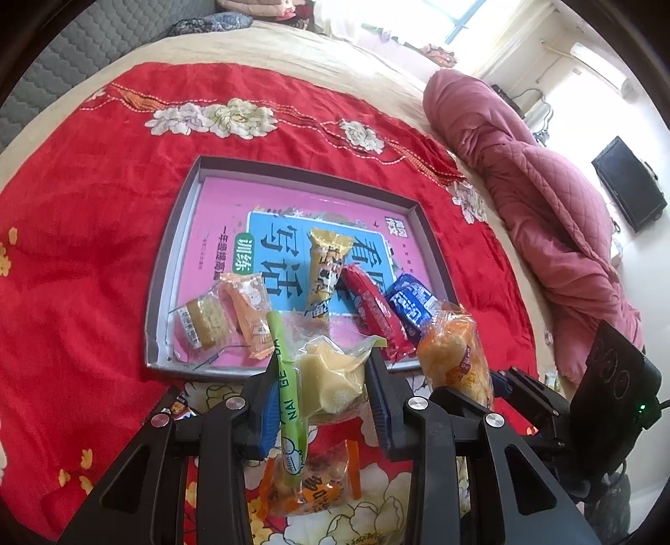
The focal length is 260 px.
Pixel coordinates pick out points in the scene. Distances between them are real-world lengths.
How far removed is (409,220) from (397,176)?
10.2 cm

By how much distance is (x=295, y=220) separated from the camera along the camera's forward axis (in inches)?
10.86

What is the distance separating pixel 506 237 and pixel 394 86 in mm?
746

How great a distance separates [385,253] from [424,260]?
0.06 meters

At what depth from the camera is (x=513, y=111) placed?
506mm

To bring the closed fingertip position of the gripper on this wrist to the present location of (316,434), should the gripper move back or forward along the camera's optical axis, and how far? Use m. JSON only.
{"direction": "forward", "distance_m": 0.053}

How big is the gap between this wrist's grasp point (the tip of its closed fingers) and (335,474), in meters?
0.09

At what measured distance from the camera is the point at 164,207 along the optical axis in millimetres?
216

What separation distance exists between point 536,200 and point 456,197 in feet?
1.04

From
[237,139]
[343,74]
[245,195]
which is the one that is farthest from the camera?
[343,74]

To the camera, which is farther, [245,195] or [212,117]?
[212,117]

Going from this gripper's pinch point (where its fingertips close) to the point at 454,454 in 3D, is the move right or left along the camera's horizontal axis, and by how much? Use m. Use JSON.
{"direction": "right", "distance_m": 0.034}

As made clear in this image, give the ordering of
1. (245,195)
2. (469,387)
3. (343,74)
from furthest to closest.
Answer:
(343,74)
(245,195)
(469,387)

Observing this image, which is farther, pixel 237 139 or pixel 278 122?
pixel 278 122

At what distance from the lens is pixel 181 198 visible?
0.20 meters

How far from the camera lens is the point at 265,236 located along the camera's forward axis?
25.2cm

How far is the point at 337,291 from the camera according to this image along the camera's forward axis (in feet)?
0.83

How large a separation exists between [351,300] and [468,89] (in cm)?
74.5

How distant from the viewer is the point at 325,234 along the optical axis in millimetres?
225

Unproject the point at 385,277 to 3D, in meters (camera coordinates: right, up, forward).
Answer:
(0.064, 0.011, 0.290)

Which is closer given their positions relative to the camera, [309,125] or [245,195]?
[245,195]

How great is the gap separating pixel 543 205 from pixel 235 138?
0.75m

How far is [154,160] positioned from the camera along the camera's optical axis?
229 millimetres

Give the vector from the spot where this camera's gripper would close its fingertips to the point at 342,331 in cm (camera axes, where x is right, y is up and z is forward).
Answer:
(1.2, -0.6, 10.4)

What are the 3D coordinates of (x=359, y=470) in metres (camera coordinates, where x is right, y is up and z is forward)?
(0.026, -0.157, 0.182)

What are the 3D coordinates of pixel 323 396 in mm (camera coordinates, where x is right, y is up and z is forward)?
(-2, -40, 89)

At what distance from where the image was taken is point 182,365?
6.36 inches
